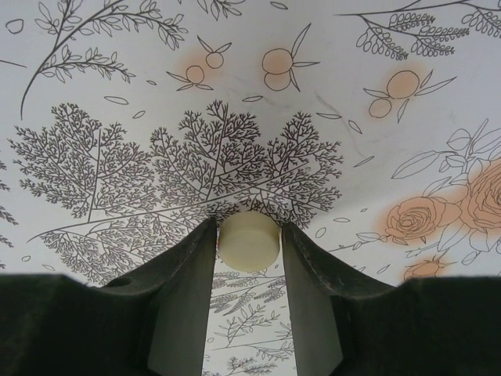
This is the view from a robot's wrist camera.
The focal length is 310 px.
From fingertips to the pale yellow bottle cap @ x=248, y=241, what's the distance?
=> ~1.0 centimetres
